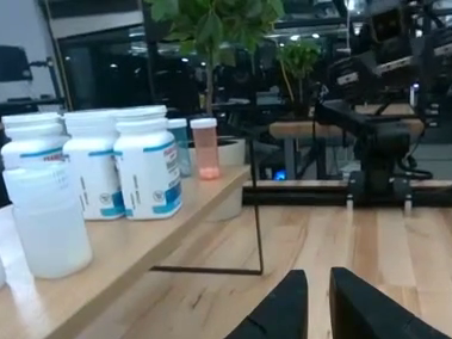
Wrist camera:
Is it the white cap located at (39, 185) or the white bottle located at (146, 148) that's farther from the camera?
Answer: The white bottle
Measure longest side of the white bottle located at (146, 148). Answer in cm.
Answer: About 7.3 centimeters
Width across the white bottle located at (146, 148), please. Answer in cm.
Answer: About 4.3 centimeters
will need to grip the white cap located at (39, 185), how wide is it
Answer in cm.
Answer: About 3.2 centimeters
